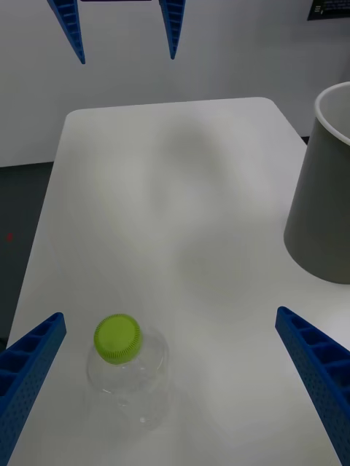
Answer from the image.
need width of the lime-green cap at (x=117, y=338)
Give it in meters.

approx. 0.031 meters

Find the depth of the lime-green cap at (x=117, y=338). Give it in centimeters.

approx. 18.3 centimeters

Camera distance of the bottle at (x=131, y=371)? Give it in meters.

approx. 0.196 meters

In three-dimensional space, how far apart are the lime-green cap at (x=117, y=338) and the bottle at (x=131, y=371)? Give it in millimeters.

approx. 31 millimeters

